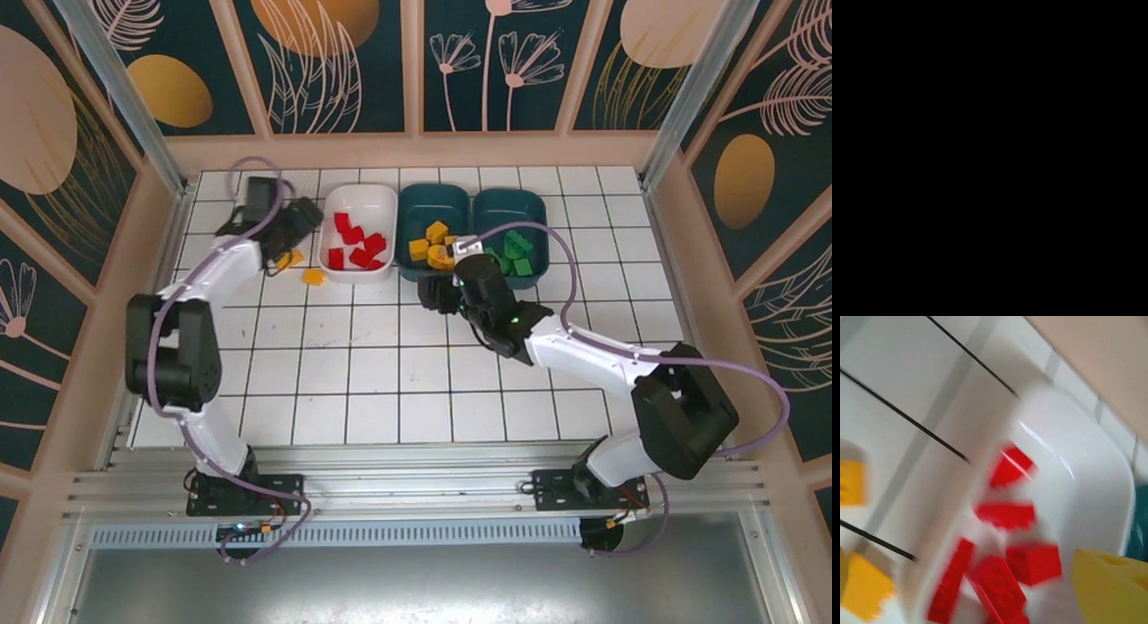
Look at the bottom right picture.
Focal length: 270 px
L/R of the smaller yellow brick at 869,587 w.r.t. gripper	left
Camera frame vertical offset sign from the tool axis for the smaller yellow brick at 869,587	down
